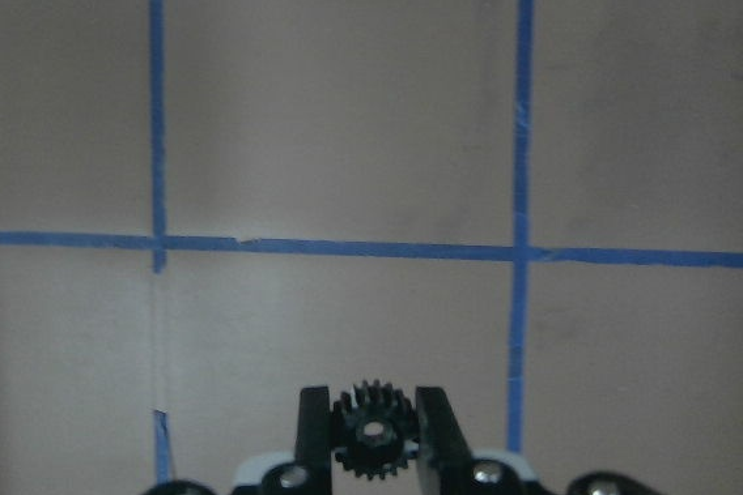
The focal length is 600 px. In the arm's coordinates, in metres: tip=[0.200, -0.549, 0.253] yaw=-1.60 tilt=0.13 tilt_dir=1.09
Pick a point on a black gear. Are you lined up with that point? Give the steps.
Black gear: pixel (374, 421)
Where the gripper would land: (373, 429)
Gap right in the picture: about 0.001 m
Gap up in the picture: about 0.008 m
Picture right, in the arm's axes = (cos(yaw), sin(yaw)) = (cos(-1.60), sin(-1.60)) = (-0.029, -1.000)
Picture up, in the arm's axes = (-sin(yaw), cos(yaw)) = (1.000, -0.029)
Move = gap right * picture right + gap up * picture up = 0.001 * (-0.029, -1.000) + 0.008 * (1.000, -0.029) = (0.008, -0.001) m
Goal = tip + move = (0.200, -0.549) + (0.008, -0.001) = (0.208, -0.550) m
Distance to move = sqrt(0.008^2 + (-0.001)^2) = 0.008 m
Lined up (within 0.02 m)? 0.008 < 0.02, so yes
